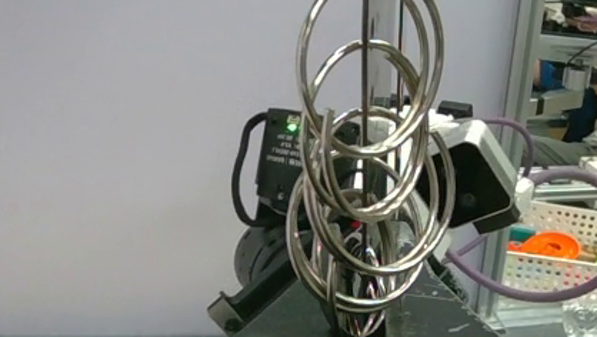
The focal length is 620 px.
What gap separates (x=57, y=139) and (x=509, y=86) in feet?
1.929

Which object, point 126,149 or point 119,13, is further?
point 126,149

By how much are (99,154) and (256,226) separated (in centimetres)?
48.6

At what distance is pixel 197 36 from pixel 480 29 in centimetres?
36.3

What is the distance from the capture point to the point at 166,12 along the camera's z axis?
29.74 inches

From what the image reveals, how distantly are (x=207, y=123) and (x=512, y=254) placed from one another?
0.519 metres

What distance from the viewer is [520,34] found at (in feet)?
2.580

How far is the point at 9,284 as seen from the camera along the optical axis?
863 mm

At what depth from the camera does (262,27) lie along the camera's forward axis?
771mm

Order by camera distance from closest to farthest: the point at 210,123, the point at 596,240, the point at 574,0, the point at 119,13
the point at 119,13, the point at 210,123, the point at 574,0, the point at 596,240

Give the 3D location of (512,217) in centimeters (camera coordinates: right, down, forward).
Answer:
(10.6, 2.4, 29.6)

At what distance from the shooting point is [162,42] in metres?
0.767

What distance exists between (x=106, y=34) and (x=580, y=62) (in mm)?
723

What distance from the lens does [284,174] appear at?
1.156 ft

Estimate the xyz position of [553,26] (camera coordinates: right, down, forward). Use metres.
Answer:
(0.422, -0.235, 0.974)

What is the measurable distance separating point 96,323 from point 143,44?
39.6cm

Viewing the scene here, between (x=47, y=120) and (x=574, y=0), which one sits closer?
(x=47, y=120)

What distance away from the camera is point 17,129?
2.594 feet

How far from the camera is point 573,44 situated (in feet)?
3.131

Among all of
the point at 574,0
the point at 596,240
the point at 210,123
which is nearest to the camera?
the point at 210,123

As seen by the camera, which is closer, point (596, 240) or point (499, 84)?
point (499, 84)

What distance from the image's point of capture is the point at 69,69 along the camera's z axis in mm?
770

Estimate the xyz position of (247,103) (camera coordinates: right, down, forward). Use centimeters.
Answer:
(-6.2, -8.4, 80.4)
